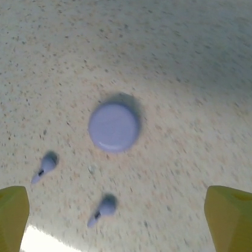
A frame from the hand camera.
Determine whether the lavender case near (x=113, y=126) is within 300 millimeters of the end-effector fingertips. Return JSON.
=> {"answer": true}
